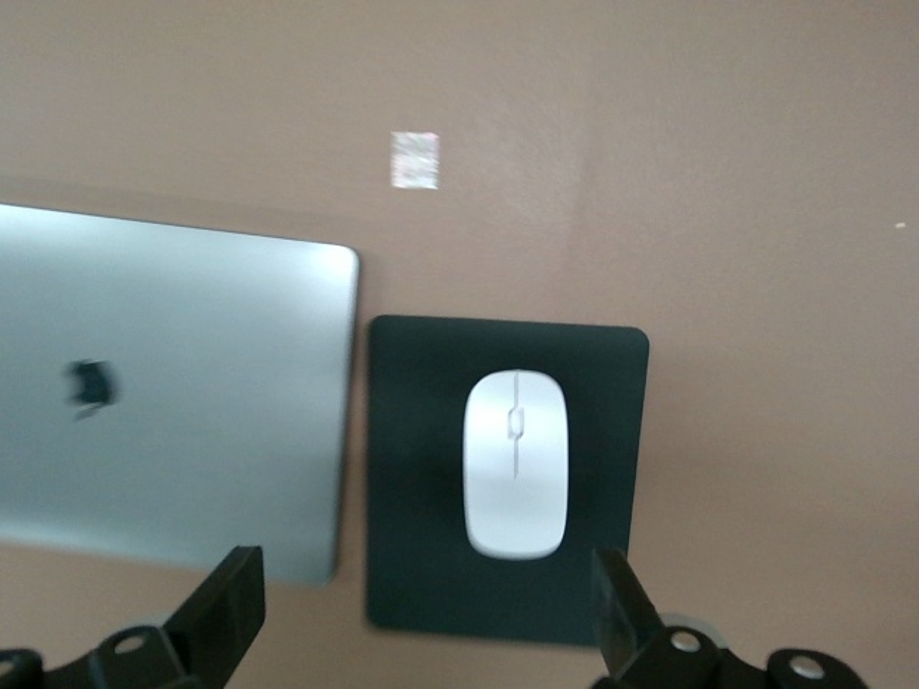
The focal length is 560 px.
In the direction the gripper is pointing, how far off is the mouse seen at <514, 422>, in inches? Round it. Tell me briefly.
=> I'd say 6 inches.
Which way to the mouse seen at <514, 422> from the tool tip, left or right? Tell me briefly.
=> The answer is right.
